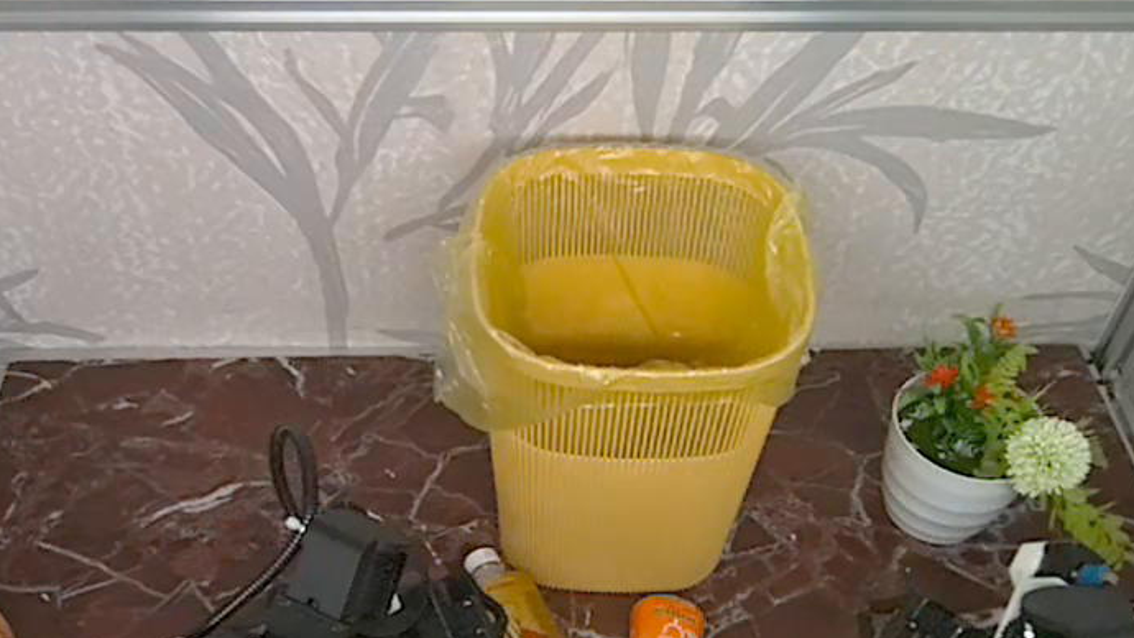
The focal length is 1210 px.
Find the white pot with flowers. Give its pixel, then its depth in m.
(965, 443), 1.055 m
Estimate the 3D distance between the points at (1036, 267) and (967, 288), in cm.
6.7
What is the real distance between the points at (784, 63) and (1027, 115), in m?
0.228
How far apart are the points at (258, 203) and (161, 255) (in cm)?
12.3
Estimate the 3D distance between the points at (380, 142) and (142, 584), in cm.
44.6
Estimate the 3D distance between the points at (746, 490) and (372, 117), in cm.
45.9
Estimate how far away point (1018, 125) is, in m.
1.075
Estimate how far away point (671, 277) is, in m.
1.036
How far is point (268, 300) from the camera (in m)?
1.221
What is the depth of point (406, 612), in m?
0.824
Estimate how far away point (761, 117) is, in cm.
107.6
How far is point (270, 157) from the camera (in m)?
1.094
